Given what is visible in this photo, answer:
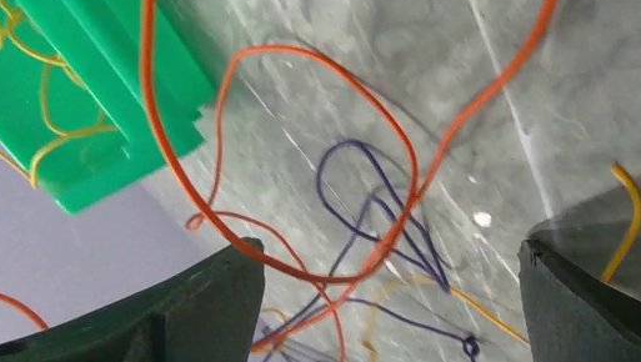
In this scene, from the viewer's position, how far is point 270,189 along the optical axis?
30.0 centimetres

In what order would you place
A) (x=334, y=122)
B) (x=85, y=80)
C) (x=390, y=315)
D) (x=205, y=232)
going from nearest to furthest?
(x=334, y=122)
(x=85, y=80)
(x=390, y=315)
(x=205, y=232)

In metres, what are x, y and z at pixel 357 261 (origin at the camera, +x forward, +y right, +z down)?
(0.268, 0.019, 0.040)

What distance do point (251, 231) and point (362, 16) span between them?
288 millimetres

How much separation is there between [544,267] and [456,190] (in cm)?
4.7

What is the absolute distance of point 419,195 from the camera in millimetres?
171

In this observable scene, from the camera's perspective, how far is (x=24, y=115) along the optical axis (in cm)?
35.0

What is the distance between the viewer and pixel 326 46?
0.159 meters

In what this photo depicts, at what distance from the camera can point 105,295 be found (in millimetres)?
700

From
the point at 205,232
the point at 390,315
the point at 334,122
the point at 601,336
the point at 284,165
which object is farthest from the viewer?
the point at 205,232

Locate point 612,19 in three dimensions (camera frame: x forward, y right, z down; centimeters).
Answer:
(8.2, 4.7, -2.7)

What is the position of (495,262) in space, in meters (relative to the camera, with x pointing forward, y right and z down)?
(0.163, 0.055, 0.026)

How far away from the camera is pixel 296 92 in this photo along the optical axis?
19.5 cm

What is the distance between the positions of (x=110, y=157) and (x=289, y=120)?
8.4cm

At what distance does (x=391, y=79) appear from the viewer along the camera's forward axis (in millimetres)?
143

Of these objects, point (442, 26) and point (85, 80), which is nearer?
point (442, 26)

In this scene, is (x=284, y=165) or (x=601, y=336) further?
(x=284, y=165)

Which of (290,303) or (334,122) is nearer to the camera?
(334,122)

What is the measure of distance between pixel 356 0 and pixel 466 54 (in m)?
0.034

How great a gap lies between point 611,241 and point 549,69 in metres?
0.045

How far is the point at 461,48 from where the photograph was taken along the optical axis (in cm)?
11.4

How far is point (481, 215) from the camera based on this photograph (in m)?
0.151

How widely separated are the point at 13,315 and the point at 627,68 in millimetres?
726
